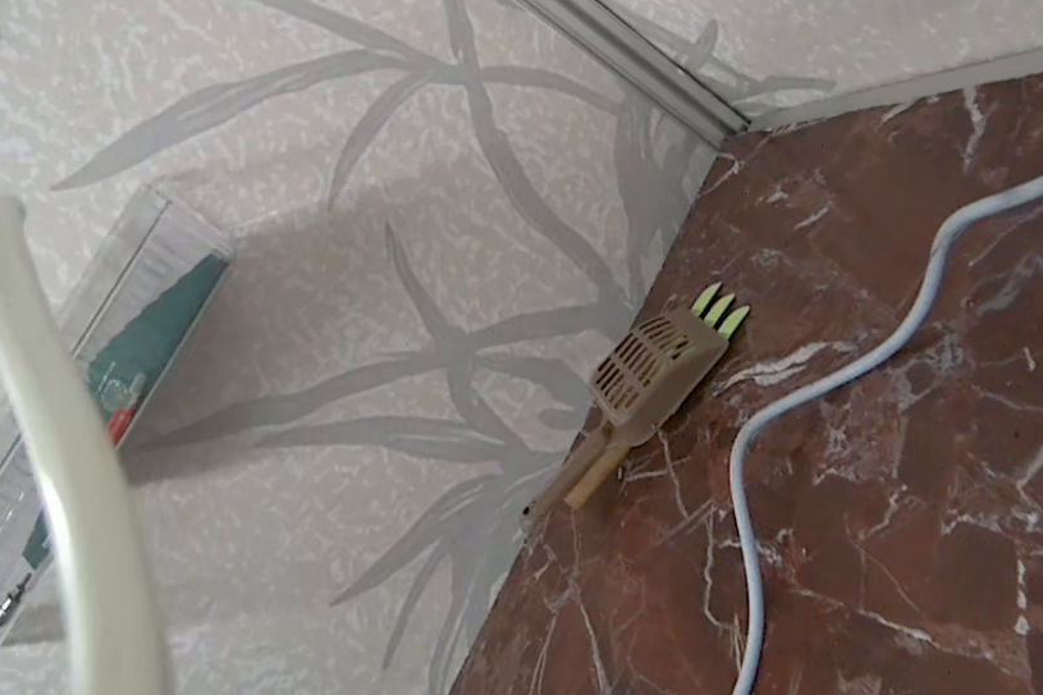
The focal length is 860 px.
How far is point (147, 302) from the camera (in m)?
0.582
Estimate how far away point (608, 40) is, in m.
0.754
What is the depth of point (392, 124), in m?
0.724
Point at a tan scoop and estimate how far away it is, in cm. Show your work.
Location: (667, 355)
Endpoints: (551, 493), (717, 291)
Size in the image = sqrt((717 - 551)^2 + (493 - 291)^2) = 261 px
Actual size ≈ 18.8 cm
Distance = focal length * actual size / size in the image = 860 * 18.8 / 261 = 61.9 cm
